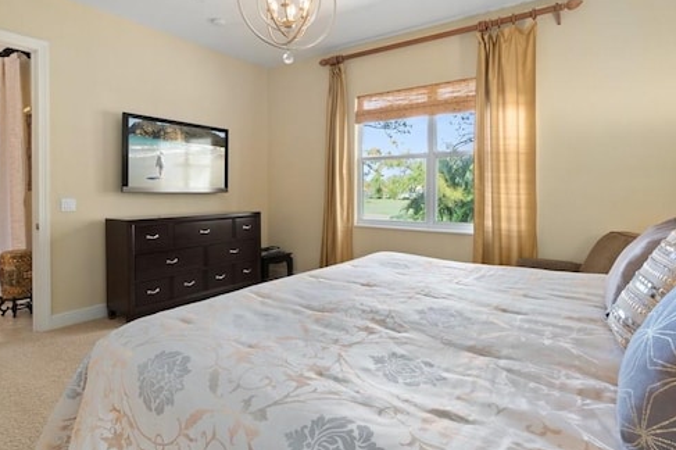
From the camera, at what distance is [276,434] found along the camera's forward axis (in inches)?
32.6

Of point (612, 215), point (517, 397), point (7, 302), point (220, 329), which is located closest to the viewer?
point (517, 397)

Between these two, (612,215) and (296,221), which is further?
(296,221)

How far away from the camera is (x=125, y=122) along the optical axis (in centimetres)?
358

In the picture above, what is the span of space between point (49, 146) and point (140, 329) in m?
2.79

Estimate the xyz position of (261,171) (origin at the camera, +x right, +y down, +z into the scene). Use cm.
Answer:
(-103, -72, 515)

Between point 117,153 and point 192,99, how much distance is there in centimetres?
105

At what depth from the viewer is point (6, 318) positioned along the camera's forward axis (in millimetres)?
3594

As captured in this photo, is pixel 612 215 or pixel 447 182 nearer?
pixel 612 215

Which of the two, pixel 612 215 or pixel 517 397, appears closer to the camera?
pixel 517 397

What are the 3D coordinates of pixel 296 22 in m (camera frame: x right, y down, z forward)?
(-0.25, -1.19, 2.22)

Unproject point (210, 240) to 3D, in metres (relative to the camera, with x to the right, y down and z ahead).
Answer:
(-1.32, 0.16, 3.99)

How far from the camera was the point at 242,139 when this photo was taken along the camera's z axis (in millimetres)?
4865

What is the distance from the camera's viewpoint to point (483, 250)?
11.8 ft

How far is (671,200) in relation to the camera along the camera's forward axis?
9.83 ft

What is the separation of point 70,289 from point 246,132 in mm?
2597

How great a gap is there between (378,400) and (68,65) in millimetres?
3817

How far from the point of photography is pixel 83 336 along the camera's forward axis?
314cm

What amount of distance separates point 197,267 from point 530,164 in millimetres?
3220

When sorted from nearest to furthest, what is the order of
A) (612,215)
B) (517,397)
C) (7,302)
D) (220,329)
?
1. (517,397)
2. (220,329)
3. (612,215)
4. (7,302)

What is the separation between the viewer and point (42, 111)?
311 cm

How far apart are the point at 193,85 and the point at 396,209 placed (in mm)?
2645

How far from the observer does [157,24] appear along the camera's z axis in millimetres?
3719
